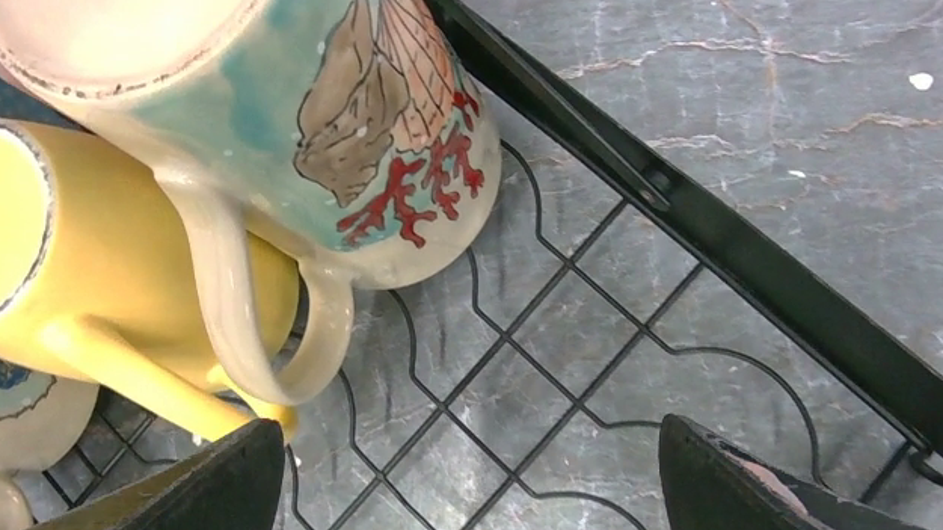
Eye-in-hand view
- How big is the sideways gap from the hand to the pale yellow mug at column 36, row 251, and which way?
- Left by 4.2in
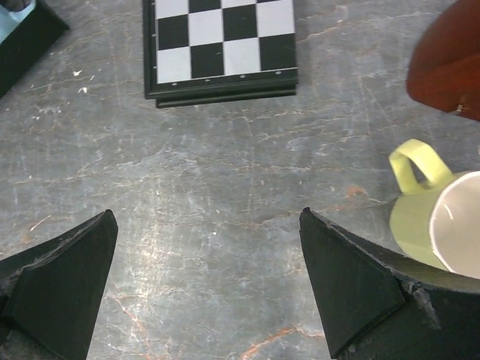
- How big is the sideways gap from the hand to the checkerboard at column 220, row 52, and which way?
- Right by 0.4in
